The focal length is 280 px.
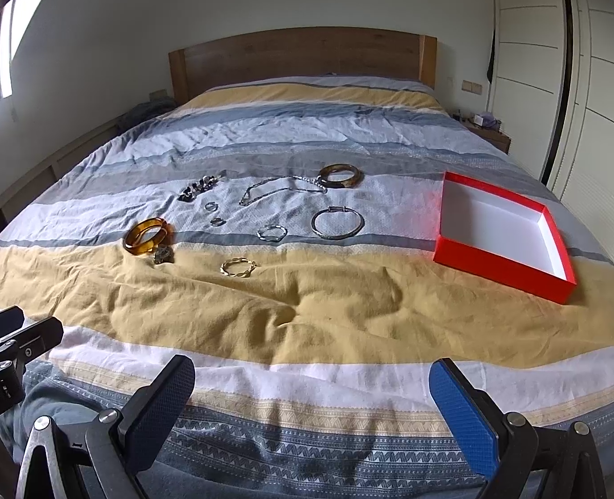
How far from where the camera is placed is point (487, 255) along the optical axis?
26.1 centimetres

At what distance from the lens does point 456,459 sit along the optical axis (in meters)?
0.130

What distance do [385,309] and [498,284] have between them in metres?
0.155

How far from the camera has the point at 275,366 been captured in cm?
21.8

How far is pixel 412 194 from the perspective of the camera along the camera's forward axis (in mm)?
429

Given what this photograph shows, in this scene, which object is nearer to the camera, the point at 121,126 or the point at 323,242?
the point at 323,242

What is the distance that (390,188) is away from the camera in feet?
1.456

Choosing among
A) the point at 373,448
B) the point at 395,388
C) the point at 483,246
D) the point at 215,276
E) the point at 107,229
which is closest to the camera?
the point at 373,448

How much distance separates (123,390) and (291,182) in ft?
1.347

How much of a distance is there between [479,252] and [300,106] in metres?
1.098

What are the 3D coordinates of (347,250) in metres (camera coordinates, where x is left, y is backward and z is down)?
(-0.048, -0.328, 0.001)

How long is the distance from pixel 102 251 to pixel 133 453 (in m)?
0.426

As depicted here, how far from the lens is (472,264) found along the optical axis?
27.8cm

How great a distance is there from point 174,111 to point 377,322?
171.2cm

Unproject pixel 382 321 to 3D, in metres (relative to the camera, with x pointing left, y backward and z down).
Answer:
(-0.071, -0.245, 0.067)

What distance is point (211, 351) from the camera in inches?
8.91

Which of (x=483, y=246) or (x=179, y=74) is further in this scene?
(x=179, y=74)

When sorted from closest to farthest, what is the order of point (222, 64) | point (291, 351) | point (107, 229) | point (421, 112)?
point (291, 351) < point (107, 229) < point (421, 112) < point (222, 64)

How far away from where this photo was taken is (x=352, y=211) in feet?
1.286

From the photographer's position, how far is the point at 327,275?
293 mm

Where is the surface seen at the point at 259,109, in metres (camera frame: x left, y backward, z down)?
(0.215, -1.124, -0.639)

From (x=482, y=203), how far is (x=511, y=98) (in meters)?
1.663

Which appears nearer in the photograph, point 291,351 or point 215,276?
point 291,351
